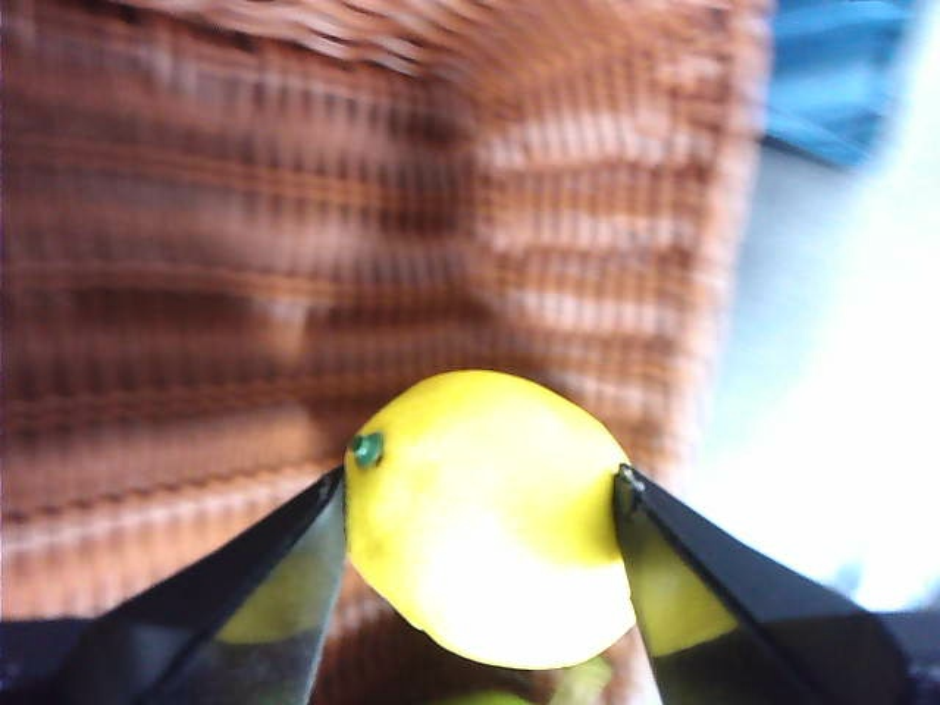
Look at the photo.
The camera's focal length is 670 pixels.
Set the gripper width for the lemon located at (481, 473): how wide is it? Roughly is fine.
5 cm.
